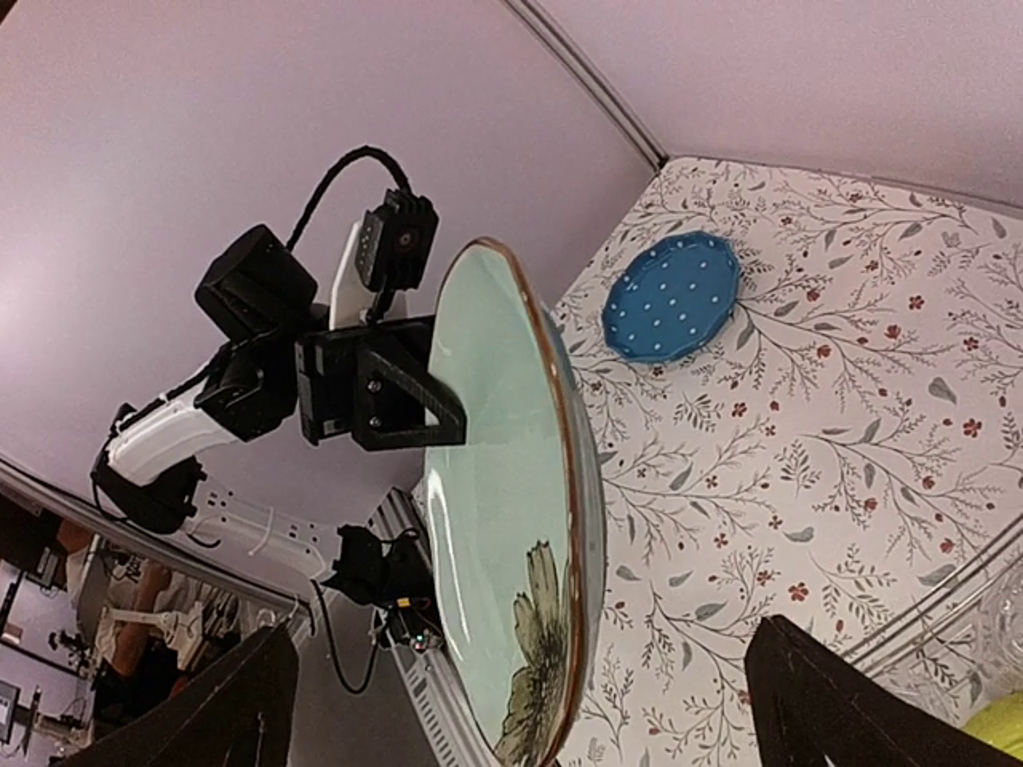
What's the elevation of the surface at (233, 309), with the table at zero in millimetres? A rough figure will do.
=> 421 mm
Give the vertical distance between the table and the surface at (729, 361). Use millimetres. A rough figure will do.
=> 0 mm
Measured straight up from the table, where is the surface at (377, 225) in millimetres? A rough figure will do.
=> 393 mm
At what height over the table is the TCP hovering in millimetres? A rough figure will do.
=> 377 mm
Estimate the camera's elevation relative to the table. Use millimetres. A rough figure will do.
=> 455 mm
